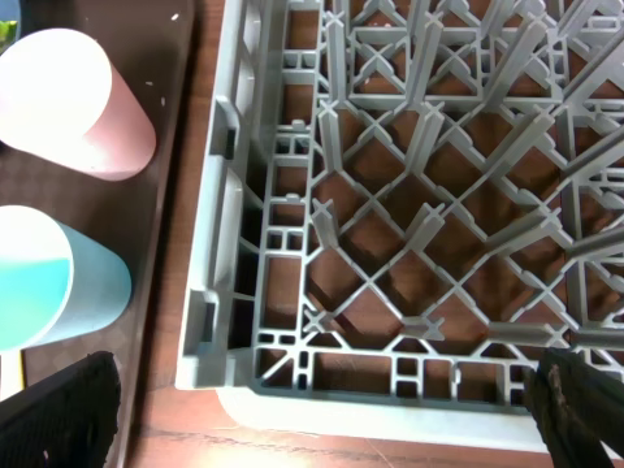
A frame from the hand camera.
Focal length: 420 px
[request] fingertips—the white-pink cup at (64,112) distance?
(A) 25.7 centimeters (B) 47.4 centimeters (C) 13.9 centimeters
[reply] (A)
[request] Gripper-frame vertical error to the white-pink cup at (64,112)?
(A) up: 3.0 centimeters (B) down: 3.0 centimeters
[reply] (A)
